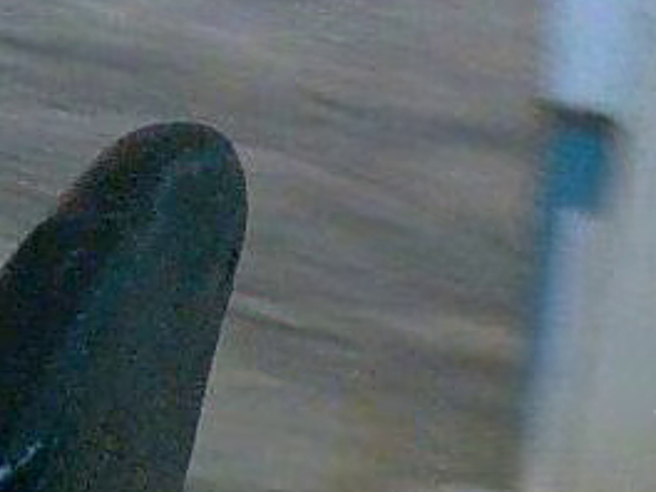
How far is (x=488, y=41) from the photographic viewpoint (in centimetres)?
21.4

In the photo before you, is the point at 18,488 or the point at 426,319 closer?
the point at 18,488

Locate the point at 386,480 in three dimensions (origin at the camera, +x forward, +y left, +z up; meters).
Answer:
(0.304, -0.018, -0.068)

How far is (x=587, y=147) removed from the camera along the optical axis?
0.743 ft

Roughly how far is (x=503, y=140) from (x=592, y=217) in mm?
33

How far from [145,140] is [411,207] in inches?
5.97

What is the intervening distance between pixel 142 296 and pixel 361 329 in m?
0.194

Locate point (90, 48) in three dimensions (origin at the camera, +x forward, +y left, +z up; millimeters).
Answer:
(240, 55, 47)

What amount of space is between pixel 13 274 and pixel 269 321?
0.200 meters

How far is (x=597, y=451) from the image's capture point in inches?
10.93

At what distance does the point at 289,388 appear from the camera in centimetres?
28.6

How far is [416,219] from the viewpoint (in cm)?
24.2

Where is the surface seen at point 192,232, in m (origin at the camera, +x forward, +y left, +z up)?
(0.087, 0.011, 0.001)

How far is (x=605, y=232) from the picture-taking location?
240 mm

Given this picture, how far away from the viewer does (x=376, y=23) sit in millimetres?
218

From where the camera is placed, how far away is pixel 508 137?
0.225m

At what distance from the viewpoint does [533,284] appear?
24.7 cm

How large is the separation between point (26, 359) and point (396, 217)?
0.596ft

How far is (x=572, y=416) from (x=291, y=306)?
0.268 ft
